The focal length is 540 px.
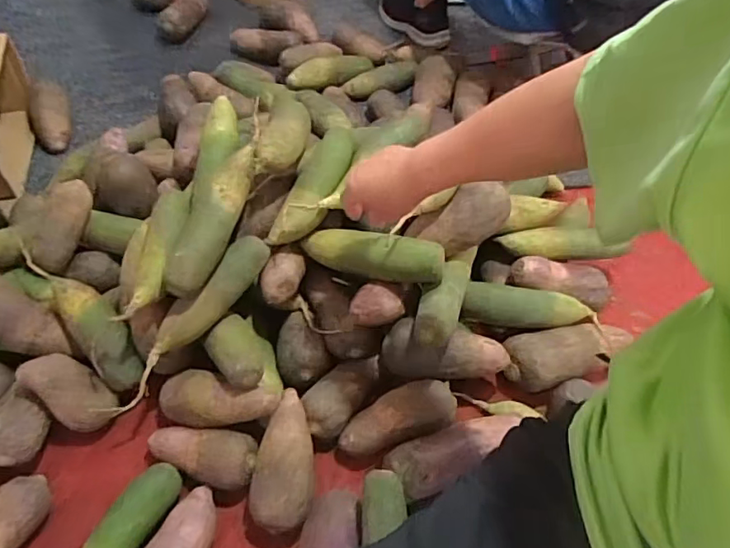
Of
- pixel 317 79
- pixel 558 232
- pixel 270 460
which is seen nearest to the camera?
pixel 270 460

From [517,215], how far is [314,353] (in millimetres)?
369

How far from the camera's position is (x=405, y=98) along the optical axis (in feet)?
3.885

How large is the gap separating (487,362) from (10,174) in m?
1.008

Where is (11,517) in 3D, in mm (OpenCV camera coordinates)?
(-394, 272, 585)

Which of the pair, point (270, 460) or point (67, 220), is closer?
point (270, 460)

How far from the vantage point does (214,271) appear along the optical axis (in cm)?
65.4

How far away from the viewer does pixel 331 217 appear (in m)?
0.727

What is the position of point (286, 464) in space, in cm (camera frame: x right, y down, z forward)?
(-9.2, 22.2, 62.3)

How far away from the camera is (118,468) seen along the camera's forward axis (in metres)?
0.674

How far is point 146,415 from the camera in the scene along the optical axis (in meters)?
0.720

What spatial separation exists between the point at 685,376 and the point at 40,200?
0.931 m

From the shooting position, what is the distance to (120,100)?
44.88 inches

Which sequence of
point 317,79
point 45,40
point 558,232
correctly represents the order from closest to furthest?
point 558,232
point 317,79
point 45,40

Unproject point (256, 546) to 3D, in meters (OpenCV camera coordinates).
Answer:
(-0.131, 0.329, 0.642)

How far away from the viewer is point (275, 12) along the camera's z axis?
126.1 cm

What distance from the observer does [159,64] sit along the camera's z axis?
122.7cm

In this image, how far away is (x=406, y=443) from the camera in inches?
25.88

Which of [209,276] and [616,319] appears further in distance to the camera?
[616,319]

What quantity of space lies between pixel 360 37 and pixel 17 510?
3.679 feet

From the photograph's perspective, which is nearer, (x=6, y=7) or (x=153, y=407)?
(x=153, y=407)

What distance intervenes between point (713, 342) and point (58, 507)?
2.319ft

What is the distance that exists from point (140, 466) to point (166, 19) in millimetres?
1016
